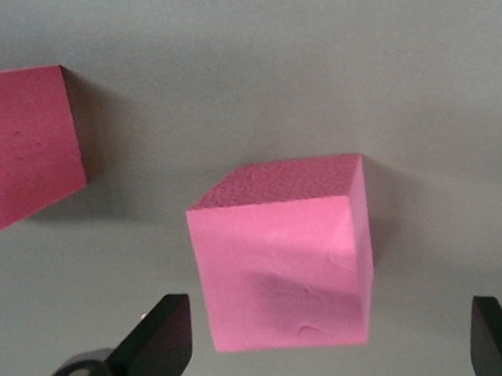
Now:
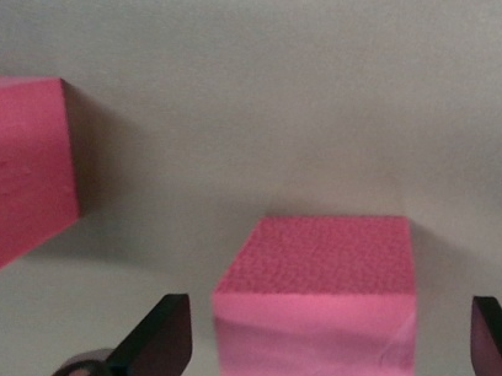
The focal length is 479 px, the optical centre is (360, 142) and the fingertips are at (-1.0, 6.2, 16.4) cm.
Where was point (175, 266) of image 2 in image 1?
[171, 216]
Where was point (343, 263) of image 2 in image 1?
[296, 184]
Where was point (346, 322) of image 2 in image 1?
[295, 224]
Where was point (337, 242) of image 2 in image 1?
[296, 173]
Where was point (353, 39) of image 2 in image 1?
[295, 3]
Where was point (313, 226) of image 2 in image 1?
[278, 166]
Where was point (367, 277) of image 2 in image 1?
[312, 189]
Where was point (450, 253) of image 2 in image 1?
[403, 182]
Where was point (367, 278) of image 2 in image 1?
[312, 190]
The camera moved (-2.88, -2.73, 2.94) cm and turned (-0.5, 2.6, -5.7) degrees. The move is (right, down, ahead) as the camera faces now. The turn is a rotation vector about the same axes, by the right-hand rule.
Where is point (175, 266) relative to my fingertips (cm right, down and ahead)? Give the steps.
Match in image 1: (171, 216)
Lens distortion: small
Corrected for the turn = (171, 216) rotated by (0.5, -2.6, 5.7) degrees = (139, 193)
Parallax in y = 193 − 266 = -73 px
Pixels from centre = 193 − 142 = 51 px
Depth = (focal length × move down − pixels from centre × move ahead) ÷ parallax = (479 × (-2.73) − 51 × 2.94) ÷ (-73) = (-1307.67 − 149.94) ÷ (-73) = -1457.61 ÷ (-73) = 20.0 cm
Right of the camera = (x − centre x) × depth ÷ focal length = (175 − 360) × 20.0 ÷ 479 = -7.7 cm
Down from the camera = (y − centre y) × depth ÷ focal length = (266 − 142) × 20.0 ÷ 479 = 5.2 cm
Offset = (right, down, depth) − fingertips = (-7.7, 5.2, 20.0) − (-1.0, 6.2, 16.4) = (-6.7, -1.0, 3.6) cm
Between the fingers? no
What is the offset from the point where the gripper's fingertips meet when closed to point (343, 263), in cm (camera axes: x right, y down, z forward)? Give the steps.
Match in image 1: (296, 184)
Lens distortion: small
Corrected for the turn = (296, 184) rotated by (0.5, -2.6, 5.7) degrees = (270, 172)
Parallax in y = 172 − 263 = -91 px
Pixels from centre = 172 − 142 = 30 px
Depth = (focal length × move down − pixels from centre × move ahead) ÷ parallax = (479 × (-2.73) − 30 × 2.94) ÷ (-91) = (-1307.67 − 88.2) ÷ (-91) = -1395.87 ÷ (-91) = 15.3 cm
Right of the camera = (x − centre x) × depth ÷ focal length = (343 − 360) × 15.3 ÷ 479 = -0.5 cm
Down from the camera = (y − centre y) × depth ÷ focal length = (263 − 142) × 15.3 ÷ 479 = 3.9 cm
Offset = (right, down, depth) − fingertips = (-0.5, 3.9, 15.3) − (-1.0, 6.2, 16.4) = (0.5, -2.3, -1.1) cm
Between the fingers? no
